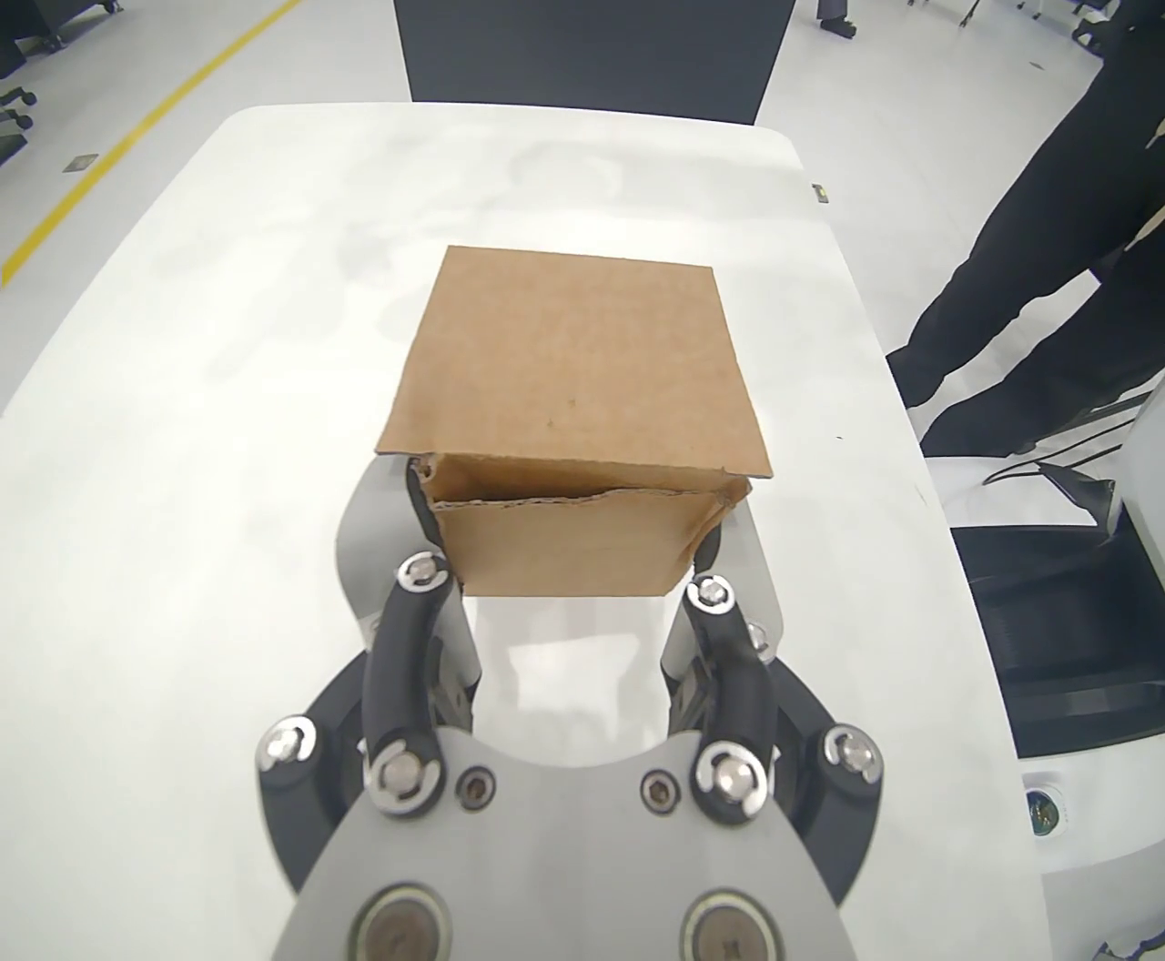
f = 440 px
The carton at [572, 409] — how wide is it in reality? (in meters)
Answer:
0.080 meters
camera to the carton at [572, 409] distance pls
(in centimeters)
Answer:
Roughly 9.4 centimeters.
